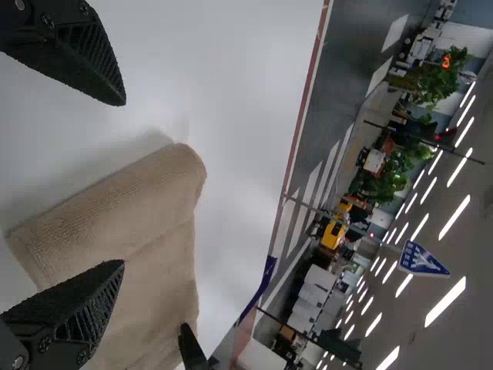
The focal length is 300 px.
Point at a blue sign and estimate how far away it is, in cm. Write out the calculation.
Position in the image: (417, 261)
Edge pixels: (402, 253), (449, 272)
Apparent size = sqrt((449 - 402)^2 + (272 - 253)^2) = 51 px
Real size ≈ 50.9 cm
Distance from the camera = focal length * real size / apparent size = 300 * 50.9 / 51 = 299.4 cm
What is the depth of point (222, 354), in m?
4.949
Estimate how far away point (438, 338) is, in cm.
460.6
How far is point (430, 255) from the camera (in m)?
3.309
